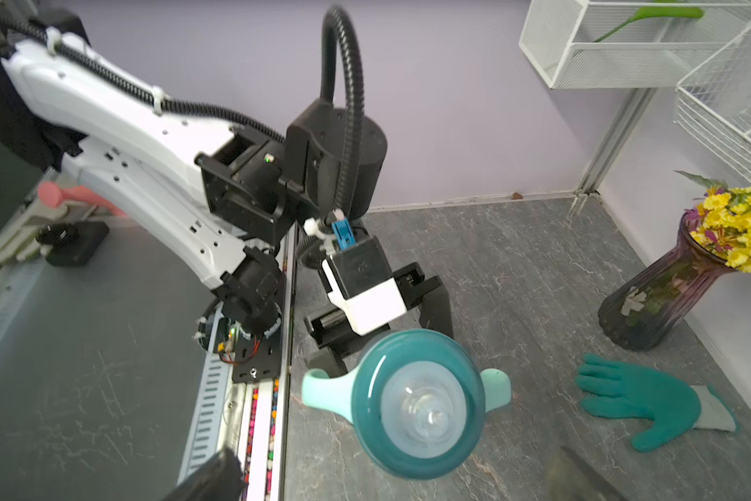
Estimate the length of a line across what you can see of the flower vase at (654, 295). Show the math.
Physical size ≈ 19.6 cm
Edge pixels: (610, 338), (704, 248)
Size in pixels = √((704 - 610)² + (338 - 248)²) = 130 px
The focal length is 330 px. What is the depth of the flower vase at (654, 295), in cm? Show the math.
Depth = focal length × physical size / size in pixels = 330 × 19.6 / 130 = 49.8 cm
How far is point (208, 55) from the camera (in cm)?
52.4
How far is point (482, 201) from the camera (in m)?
0.77
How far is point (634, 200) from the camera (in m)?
0.70
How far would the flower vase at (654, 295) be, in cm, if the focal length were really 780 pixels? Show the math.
Depth = focal length × physical size / size in pixels = 780 × 19.6 / 130 = 117.6 cm
